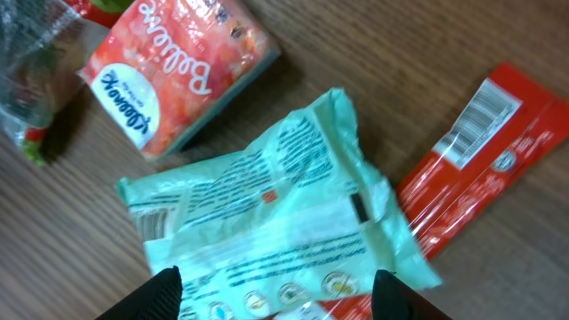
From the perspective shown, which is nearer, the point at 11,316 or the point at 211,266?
the point at 211,266

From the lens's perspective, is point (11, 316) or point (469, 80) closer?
point (469, 80)

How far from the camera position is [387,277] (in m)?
0.086

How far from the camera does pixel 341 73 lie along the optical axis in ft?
0.469

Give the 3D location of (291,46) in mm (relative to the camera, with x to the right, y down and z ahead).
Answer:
(3, -51, 146)

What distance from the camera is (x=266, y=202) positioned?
0.129m

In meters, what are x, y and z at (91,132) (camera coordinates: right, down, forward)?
(-0.106, -0.015, 0.175)

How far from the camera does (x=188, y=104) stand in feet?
0.432

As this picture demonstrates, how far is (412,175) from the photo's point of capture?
0.134m

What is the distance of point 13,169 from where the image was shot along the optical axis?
0.191m

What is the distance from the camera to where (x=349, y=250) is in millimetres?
124

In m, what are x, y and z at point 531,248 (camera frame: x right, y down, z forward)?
(0.101, 0.036, 0.134)

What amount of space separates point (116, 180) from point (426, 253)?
159 millimetres

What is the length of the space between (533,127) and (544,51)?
1.18 inches

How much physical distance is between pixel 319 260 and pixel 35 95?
157mm

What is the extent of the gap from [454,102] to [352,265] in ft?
0.256

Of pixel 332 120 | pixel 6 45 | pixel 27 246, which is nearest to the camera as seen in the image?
pixel 332 120

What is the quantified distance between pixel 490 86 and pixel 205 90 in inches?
4.39

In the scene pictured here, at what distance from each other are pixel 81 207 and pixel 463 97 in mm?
203

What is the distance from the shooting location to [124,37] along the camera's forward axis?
0.132m

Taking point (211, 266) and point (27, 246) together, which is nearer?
point (211, 266)

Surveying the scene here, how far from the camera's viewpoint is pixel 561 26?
0.407ft

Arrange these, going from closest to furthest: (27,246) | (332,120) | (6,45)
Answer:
(332,120) < (6,45) < (27,246)
